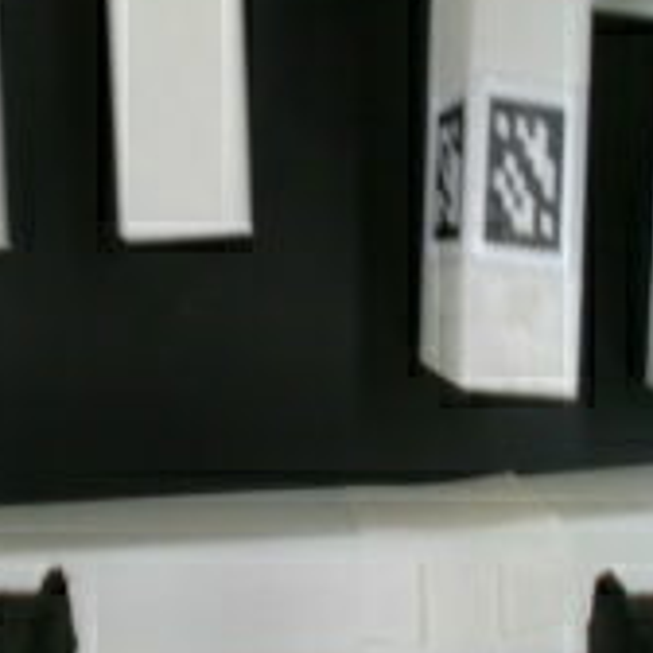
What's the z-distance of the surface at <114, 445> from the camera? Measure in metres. Roughly 0.175 metres
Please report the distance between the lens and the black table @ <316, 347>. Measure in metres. Roughly 0.181 metres
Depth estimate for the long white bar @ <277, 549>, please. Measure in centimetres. Roughly 15.1 centimetres
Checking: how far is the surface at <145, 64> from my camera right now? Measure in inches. Roughly 5.7 inches
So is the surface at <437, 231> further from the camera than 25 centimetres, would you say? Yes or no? No
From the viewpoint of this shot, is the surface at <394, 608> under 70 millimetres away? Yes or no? No
